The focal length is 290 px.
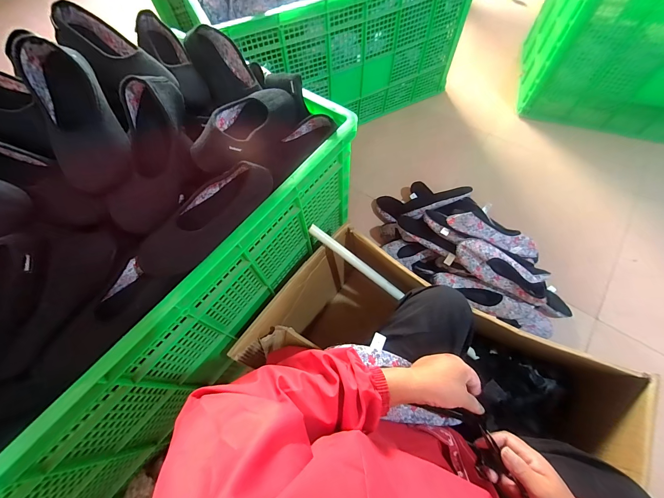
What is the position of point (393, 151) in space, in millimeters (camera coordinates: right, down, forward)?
(285, -448, 1334)

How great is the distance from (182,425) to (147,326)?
0.607ft

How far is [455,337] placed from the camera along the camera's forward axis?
0.507 m

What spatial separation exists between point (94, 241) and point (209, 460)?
0.402m

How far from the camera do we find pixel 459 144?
4.374 feet

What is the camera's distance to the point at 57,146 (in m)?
0.436

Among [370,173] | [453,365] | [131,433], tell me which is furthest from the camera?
[370,173]

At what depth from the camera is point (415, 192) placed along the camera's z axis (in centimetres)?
108.8

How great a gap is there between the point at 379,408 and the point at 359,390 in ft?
0.120

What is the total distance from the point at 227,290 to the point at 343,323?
49.8cm

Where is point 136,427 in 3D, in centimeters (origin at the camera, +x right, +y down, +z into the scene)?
(-39.4, 35.9, 58.4)

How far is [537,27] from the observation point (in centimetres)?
147.2

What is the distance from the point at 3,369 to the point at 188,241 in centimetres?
30.9

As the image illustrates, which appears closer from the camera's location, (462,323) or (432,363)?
(432,363)

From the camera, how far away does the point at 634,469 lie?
1.744 ft

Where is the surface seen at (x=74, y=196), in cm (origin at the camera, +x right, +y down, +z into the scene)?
(-39.7, -8.1, 44.6)

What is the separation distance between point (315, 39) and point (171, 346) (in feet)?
3.290

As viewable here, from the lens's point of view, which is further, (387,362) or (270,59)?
(270,59)

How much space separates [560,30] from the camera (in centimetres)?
113.1

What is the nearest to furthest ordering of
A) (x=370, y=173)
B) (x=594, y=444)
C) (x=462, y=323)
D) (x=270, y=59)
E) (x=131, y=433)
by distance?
(x=462, y=323), (x=131, y=433), (x=594, y=444), (x=270, y=59), (x=370, y=173)

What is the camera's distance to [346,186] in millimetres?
780

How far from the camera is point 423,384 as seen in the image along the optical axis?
398mm

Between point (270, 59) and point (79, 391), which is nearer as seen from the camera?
point (79, 391)
